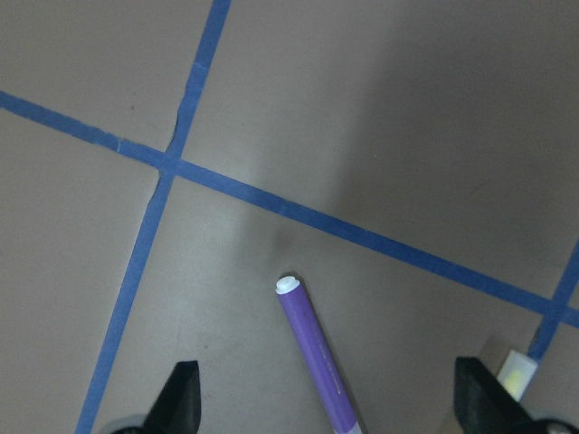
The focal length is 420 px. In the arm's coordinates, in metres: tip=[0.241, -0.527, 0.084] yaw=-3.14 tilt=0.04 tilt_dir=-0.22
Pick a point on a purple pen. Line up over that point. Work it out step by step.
Purple pen: pixel (292, 296)
Going straight down, the gripper lands at: (319, 298)
Error right in the image ≈ -0.016 m
Error up in the image ≈ 0.005 m
Image right, in the arm's axes = (cos(yaw), sin(yaw)) = (cos(-3.14), sin(-3.14)) = (-1.000, -0.002)
Image up, in the arm's axes = (-sin(yaw), cos(yaw)) = (0.002, -1.000)
Move = error right × image right + error up × image up = -0.016 × (-1.000, -0.002) + 0.005 × (0.002, -1.000) = (0.016, -0.005) m
Goal = tip + move = (0.241, -0.527) + (0.016, -0.005) = (0.257, -0.532) m
Distance to move = √(0.016² + (-0.005)²) = 0.017 m
Lined up before the move (within 0.02 m)? 0.017 < 0.02, so yes
